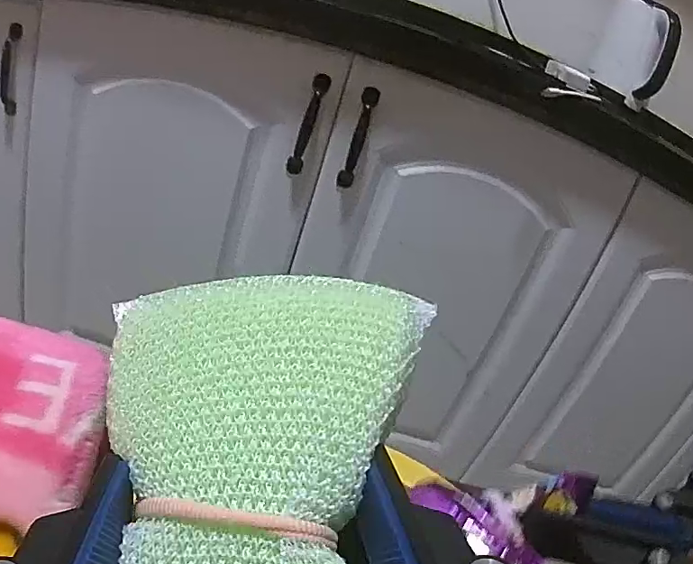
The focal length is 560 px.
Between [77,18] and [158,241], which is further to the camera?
[158,241]

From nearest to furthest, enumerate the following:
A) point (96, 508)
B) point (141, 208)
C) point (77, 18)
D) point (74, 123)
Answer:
point (96, 508) → point (77, 18) → point (74, 123) → point (141, 208)

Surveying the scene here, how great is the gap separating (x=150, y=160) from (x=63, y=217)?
0.533 feet

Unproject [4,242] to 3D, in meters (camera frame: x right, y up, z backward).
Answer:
(-0.506, 0.070, -0.717)

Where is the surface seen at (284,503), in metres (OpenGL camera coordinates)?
(-0.011, -0.042, -0.099)

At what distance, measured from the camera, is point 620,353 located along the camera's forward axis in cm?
77.7

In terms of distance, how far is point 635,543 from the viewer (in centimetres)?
14.6

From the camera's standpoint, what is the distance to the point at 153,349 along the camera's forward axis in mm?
123

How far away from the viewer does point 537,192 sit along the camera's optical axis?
66.4 cm

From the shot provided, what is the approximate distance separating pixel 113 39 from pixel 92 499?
0.636 metres

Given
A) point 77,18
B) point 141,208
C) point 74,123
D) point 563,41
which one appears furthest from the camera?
point 563,41

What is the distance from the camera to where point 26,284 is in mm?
755

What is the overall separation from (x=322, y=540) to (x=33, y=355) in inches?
8.57

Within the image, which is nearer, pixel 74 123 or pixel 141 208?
pixel 74 123

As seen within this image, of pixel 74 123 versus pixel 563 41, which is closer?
pixel 74 123

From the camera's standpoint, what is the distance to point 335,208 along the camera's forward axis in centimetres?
68.6

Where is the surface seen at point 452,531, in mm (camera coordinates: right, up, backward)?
(20, -43, -90)

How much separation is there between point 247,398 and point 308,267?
617mm

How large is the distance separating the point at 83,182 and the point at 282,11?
0.346m

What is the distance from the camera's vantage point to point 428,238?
70.2 cm

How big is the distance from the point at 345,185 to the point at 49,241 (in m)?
0.430

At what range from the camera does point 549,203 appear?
67.1 cm

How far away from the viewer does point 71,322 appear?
0.788 metres
